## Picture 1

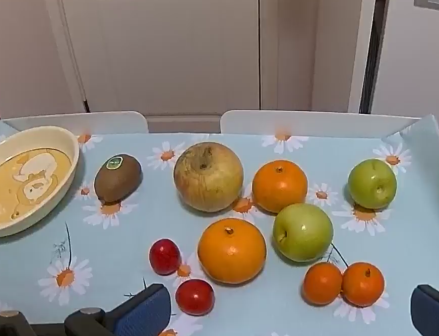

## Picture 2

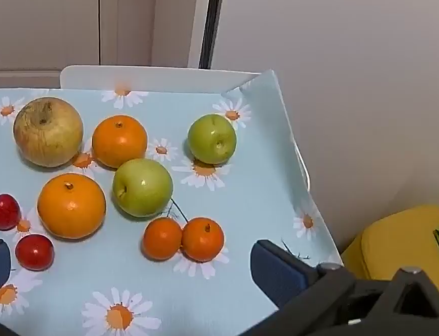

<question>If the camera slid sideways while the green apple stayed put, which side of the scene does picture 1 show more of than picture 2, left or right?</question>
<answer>left</answer>
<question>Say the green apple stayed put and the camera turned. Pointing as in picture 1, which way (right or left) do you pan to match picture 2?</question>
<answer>right</answer>
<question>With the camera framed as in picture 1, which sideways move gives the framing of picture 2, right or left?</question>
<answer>right</answer>
